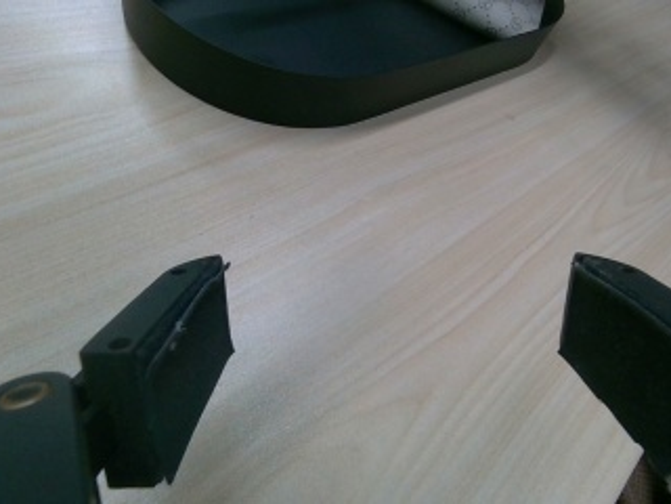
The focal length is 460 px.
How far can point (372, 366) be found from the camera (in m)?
0.159

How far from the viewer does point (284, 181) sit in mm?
192

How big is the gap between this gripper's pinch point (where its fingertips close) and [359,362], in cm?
5.5

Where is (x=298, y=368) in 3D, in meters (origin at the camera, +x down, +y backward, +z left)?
(0.039, -0.152, 0.012)

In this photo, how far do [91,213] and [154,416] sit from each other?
0.384ft

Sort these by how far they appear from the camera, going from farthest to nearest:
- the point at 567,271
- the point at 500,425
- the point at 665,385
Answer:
the point at 567,271 → the point at 500,425 → the point at 665,385

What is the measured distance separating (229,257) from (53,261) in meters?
0.055

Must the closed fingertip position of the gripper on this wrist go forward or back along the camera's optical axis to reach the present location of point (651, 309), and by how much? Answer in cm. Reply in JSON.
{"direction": "back", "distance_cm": 4.2}

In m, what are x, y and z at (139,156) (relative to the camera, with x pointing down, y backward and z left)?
(-0.037, -0.179, 0.076)

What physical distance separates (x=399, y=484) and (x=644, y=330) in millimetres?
96

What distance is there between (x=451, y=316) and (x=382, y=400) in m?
0.047

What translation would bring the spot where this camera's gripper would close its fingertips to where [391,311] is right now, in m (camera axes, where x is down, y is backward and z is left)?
(0.015, -0.059, -0.007)

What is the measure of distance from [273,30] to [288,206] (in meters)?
0.116

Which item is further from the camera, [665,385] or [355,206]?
[355,206]

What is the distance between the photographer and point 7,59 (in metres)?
0.185

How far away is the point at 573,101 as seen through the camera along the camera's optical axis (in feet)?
0.975

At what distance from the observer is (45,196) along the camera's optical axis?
0.524 feet

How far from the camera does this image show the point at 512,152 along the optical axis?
248mm

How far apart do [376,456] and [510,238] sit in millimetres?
121

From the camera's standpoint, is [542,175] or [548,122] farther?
[548,122]

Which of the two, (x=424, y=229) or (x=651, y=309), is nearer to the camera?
(x=651, y=309)

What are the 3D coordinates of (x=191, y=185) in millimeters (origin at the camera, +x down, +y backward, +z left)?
(-26, -178, 55)

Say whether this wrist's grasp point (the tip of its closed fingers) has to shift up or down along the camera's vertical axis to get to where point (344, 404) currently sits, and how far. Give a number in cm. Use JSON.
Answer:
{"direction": "down", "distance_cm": 4.2}

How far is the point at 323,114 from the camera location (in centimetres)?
20.9

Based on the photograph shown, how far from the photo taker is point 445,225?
0.204 m

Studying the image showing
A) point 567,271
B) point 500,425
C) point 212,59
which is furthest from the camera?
point 567,271

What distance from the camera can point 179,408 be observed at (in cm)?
7.5
